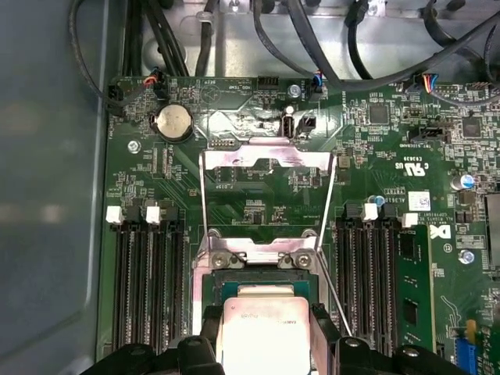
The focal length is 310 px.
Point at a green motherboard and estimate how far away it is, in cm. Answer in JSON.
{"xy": [423, 283], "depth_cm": 15.1}
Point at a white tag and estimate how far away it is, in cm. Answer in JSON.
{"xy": [419, 199], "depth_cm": 18.3}
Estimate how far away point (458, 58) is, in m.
0.202
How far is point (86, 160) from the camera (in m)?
0.163
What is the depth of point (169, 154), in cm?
18.2
